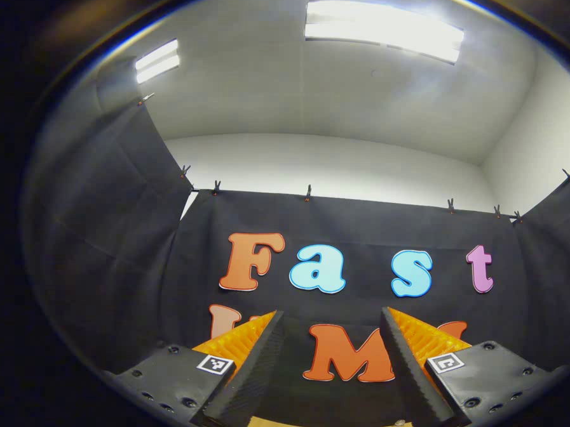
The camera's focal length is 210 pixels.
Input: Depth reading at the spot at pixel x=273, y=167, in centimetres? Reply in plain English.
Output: Around 138.9 cm.
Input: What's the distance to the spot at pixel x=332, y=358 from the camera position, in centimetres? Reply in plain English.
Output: Looks like 42.3 cm.
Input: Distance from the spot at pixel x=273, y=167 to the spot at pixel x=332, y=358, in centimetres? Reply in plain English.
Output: Approximately 129.1 cm.
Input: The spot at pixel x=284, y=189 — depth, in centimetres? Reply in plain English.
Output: 126.7 cm from the camera.
